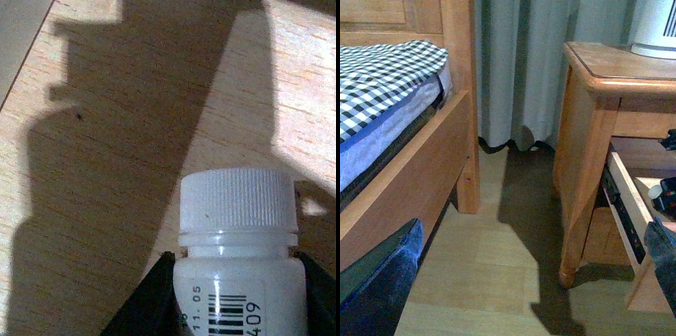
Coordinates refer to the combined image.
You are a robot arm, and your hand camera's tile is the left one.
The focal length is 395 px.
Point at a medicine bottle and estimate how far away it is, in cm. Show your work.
Position in the image: (239, 324)
Endpoints: (174, 290), (305, 290)
Size in the image = 305 − 174 = 131 px
Physical size ≈ 2.8 cm
Distance = focal length × physical size / size in the image = 395 × 2.8 / 131 = 8.4 cm
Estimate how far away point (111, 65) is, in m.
0.125
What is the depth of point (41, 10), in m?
0.125
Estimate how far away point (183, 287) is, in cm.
8.2
